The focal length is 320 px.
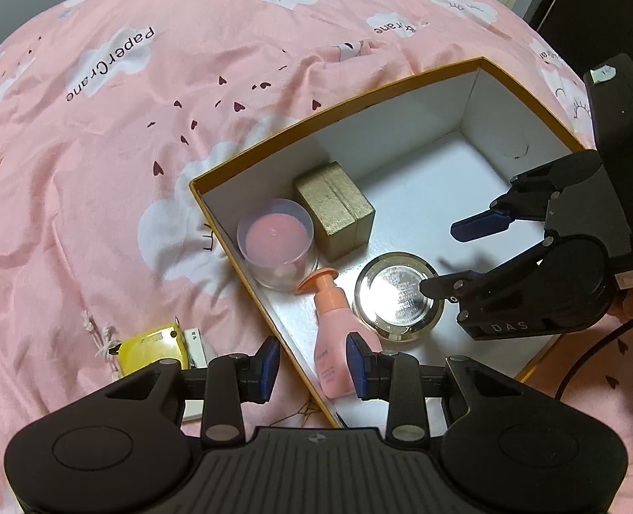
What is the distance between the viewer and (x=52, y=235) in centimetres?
22.7

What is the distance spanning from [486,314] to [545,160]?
0.677 ft

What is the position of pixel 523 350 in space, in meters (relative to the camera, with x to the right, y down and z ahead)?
(0.191, 0.085, 0.238)

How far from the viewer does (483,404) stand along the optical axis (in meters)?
0.064

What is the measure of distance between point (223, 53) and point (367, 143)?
0.858ft

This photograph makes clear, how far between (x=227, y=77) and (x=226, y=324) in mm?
320

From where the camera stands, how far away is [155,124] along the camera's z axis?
11.17 inches

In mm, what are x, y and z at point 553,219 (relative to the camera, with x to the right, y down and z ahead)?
(127, -21, 134)

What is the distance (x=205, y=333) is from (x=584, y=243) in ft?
0.857

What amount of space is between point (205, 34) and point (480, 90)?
0.372 meters

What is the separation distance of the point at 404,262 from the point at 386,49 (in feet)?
0.920

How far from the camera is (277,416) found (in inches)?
8.82

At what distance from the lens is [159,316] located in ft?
0.745

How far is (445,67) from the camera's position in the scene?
0.741ft

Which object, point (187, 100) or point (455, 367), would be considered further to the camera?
point (187, 100)

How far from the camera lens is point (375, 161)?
293mm

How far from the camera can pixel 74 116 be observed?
1.021 ft

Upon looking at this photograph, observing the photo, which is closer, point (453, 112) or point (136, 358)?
point (136, 358)

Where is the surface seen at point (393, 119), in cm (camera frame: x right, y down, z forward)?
(6.8, -12.2, 25.5)

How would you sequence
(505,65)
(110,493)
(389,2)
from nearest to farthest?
(110,493)
(505,65)
(389,2)

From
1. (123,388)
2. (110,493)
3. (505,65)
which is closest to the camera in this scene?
(110,493)

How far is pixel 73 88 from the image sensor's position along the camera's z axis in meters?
0.329
